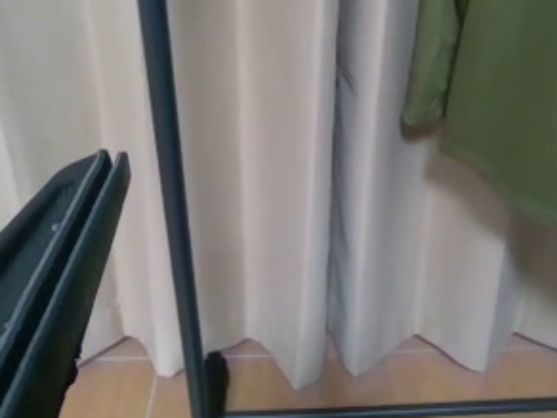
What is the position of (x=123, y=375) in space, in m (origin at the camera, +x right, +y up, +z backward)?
(-0.244, -0.259, -0.993)

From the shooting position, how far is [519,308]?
927 mm

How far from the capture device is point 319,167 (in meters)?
0.725

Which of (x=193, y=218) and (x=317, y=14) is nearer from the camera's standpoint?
(x=317, y=14)

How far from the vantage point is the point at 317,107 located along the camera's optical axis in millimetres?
679

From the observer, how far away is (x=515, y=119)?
2.010 feet

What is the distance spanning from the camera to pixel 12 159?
740mm

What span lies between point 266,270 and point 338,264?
106 millimetres

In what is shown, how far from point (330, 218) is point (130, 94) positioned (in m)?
0.293

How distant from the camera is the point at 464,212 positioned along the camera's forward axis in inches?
31.98

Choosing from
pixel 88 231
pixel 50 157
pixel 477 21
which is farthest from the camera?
pixel 50 157

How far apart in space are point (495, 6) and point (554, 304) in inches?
19.74

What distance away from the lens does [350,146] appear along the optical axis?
0.734 meters

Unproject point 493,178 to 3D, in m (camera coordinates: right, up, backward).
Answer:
(0.230, 0.033, -0.663)

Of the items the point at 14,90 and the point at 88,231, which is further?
the point at 14,90

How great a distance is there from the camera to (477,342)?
36.01 inches

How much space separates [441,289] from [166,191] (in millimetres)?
489

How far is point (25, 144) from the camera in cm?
74.5

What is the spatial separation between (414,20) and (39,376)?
24.54 inches

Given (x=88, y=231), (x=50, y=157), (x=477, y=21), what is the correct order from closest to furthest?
(x=88, y=231) < (x=477, y=21) < (x=50, y=157)

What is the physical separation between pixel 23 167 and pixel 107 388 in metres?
0.395

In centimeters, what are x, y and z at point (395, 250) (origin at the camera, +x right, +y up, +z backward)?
(15.9, -5.7, -85.1)
